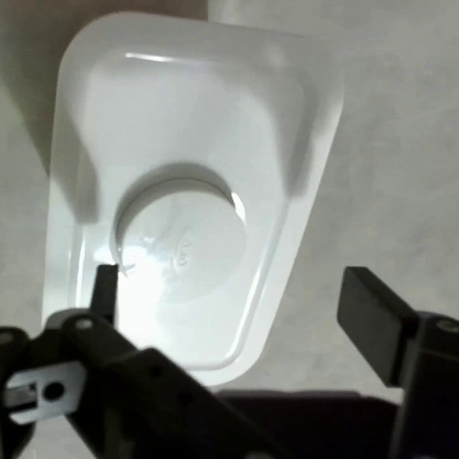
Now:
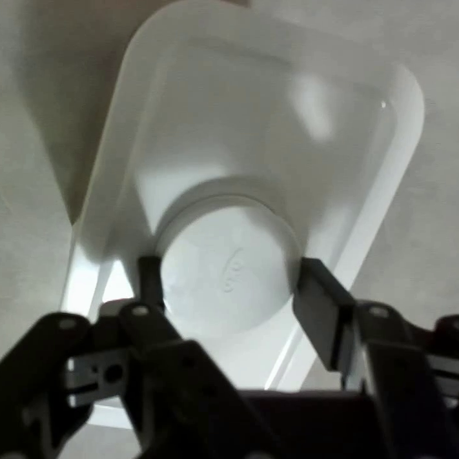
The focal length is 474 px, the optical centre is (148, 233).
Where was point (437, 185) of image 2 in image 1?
[399, 138]
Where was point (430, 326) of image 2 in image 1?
[397, 271]
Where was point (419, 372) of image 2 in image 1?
on the gripper
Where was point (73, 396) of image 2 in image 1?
on the gripper
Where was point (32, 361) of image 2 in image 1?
on the gripper
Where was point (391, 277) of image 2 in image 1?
[358, 228]
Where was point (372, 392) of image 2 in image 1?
on the gripper
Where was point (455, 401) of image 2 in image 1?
on the gripper
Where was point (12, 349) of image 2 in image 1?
on the gripper
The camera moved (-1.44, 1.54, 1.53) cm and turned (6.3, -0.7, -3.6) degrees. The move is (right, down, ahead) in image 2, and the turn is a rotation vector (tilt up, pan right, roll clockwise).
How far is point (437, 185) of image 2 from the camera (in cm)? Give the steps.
Same point in image 1: (399, 138)
Lens distortion: small
Without the rotation = (399, 138) rotated by (-6.3, 0.7, 3.6) degrees = (407, 207)
Shift in x = 407 - 437 = -30 px
Pixels from centre = 407 - 148 = 259 px
Depth = (focal length · move right - pixels from centre · move ahead) / shift = (474 · (-1.44) - 259 · 1.53) / (-30) = (-682.56 - 396.27) / (-30) = -1078.83 / (-30) = 36.0 cm
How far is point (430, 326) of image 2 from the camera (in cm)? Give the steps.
Same point in image 1: (397, 271)
Lens distortion: small
Without the rotation = (397, 271) rotated by (-6.3, 0.7, 3.6) degrees = (404, 341)
Shift in x = 404 - 430 = -26 px
Pixels from centre = 404 - 148 = 256 px
Depth = (focal length · move right - pixels from centre · move ahead) / shift = (474 · (-1.44) - 256 · 1.53) / (-26) = (-682.56 - 391.68) / (-26) = -1074.24 / (-26) = 41.3 cm
